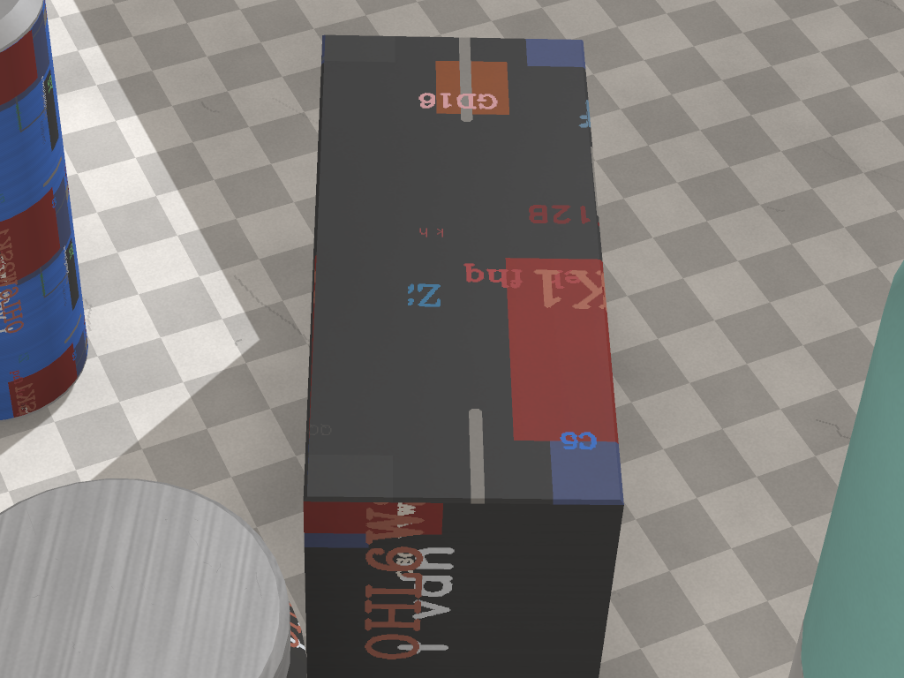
In this picture, how far from the camera is the box @ (458, 366)? In m, please. Just the number. -> 0.498
Nearer to camera: point (746, 417), or point (806, 87)? -> point (746, 417)
Which sits closer to the camera, point (523, 452) or point (295, 550), in this frame? -> point (523, 452)
How far is point (305, 106) from where the picture was taken? In m, please. Just the number. -> 0.703
Please report the distance between the lens and point (148, 531). In m, please. Just the number. -> 0.456
Depth estimate for point (104, 639), please. In m, please. Just the number. -> 0.437
The box @ (458, 366) is how far from point (104, 639)? In m, please. Just the number. -> 0.108
